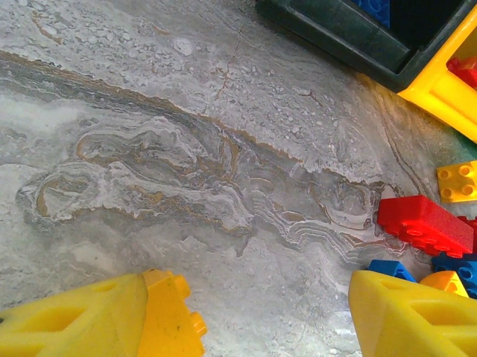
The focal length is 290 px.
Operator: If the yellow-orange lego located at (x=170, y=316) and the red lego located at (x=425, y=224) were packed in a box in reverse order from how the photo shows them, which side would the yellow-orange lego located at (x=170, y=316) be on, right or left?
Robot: right
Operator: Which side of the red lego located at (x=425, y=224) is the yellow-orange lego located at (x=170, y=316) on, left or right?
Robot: left
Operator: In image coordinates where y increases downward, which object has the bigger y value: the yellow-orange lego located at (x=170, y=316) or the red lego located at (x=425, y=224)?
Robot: the yellow-orange lego
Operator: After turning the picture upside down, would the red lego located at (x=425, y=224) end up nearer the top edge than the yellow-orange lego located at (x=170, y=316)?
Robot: no
